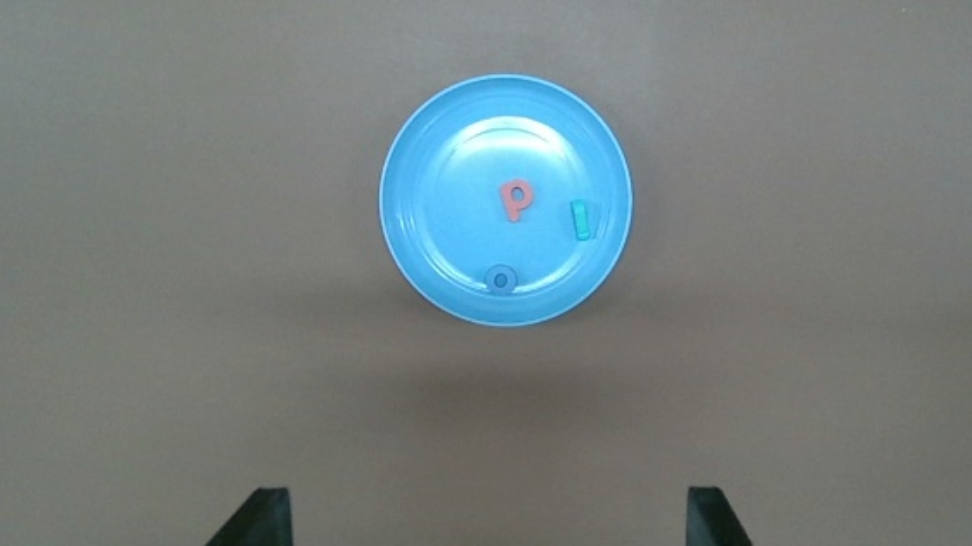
For a two-finger grasp, how wide is the blue plate? Answer in a sentence. Edge to edge, the blue plate spans 0.198 meters.
